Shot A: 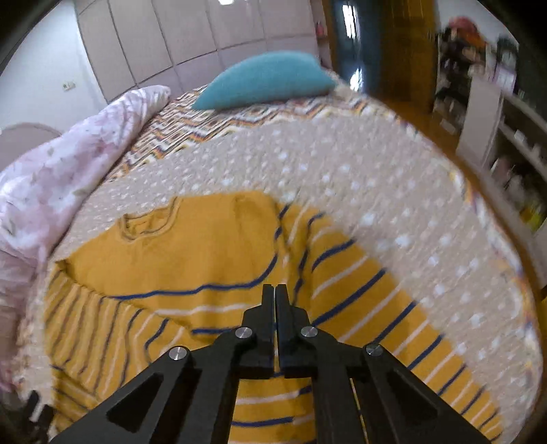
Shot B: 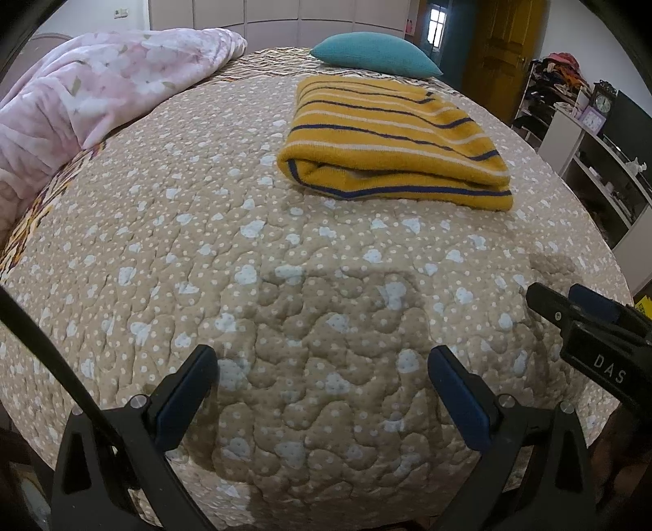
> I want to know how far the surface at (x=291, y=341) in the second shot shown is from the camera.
Close to 120 mm.
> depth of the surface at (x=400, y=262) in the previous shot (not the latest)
That's 175 mm.
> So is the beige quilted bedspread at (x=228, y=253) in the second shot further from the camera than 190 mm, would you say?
No.
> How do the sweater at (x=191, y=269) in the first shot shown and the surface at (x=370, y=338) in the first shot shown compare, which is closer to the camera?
The surface at (x=370, y=338) in the first shot shown, it seems.
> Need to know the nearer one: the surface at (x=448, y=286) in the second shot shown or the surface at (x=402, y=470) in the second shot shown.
The surface at (x=402, y=470) in the second shot shown is closer.
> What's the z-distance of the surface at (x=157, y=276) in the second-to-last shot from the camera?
Maybe 208 mm.
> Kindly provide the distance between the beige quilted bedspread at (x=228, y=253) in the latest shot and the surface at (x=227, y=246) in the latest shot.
I'd say 7 mm.
